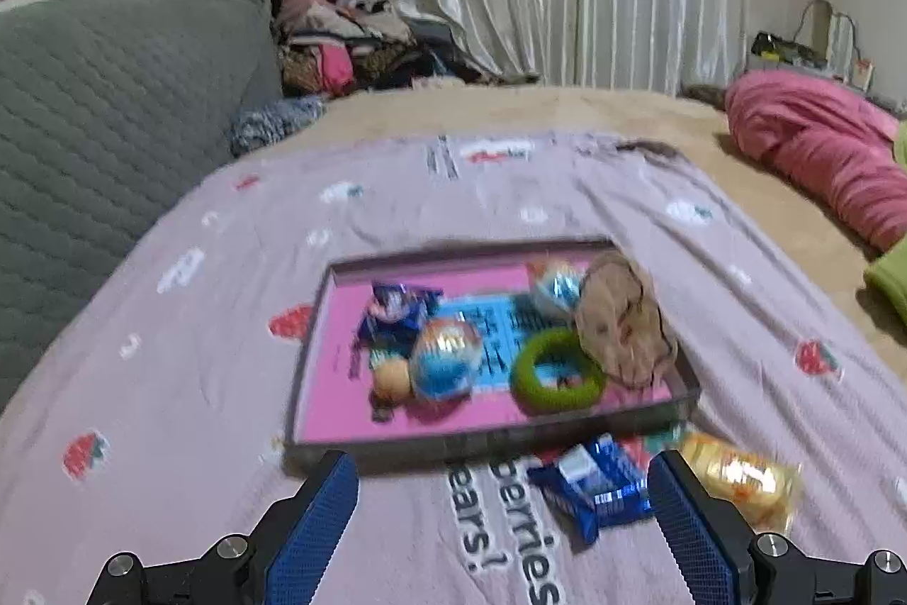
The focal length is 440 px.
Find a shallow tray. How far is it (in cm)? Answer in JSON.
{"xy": [471, 445], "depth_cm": 28.9}
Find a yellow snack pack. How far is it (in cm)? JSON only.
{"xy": [741, 476], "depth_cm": 24.0}
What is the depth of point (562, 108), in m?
1.102
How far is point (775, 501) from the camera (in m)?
0.225
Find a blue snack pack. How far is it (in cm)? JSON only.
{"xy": [596, 486], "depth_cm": 25.1}
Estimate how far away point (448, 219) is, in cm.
53.2
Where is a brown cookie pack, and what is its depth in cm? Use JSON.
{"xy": [621, 319], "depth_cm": 33.2}
